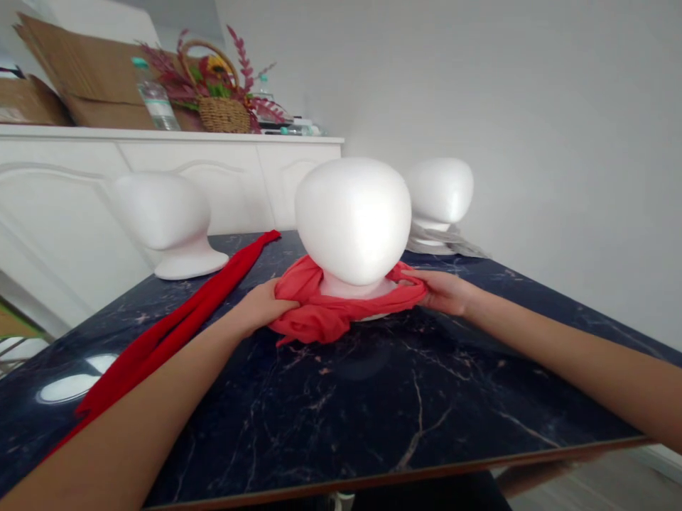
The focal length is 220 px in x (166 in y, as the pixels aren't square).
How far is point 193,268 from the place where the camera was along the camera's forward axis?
0.485 meters

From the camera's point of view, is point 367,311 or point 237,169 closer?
point 367,311

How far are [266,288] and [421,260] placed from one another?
1.300 feet

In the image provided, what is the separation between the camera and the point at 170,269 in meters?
0.488

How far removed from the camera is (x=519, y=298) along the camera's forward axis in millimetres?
384

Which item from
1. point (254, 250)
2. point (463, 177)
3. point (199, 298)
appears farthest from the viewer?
point (254, 250)

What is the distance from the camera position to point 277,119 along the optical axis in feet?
2.781

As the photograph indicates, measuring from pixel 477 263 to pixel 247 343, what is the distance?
0.519 metres

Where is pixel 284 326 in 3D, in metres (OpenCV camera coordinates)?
(-0.072, 0.121, 0.277)

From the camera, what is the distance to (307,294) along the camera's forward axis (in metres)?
0.336

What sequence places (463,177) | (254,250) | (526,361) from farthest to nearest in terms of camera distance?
(254,250) → (463,177) → (526,361)

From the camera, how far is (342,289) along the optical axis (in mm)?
338

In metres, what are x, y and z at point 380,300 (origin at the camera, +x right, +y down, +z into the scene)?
(0.054, 0.085, 0.310)

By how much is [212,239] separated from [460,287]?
0.827m

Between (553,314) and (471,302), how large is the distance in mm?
185

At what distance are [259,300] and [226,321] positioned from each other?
0.054 metres

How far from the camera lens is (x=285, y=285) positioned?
326 millimetres

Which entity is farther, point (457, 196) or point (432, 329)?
point (457, 196)

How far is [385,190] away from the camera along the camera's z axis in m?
0.265

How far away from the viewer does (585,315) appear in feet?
1.131

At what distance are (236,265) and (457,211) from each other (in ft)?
1.812

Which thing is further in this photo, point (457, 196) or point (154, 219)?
point (457, 196)

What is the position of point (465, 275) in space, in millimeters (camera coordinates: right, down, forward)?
(255, 55, 467)
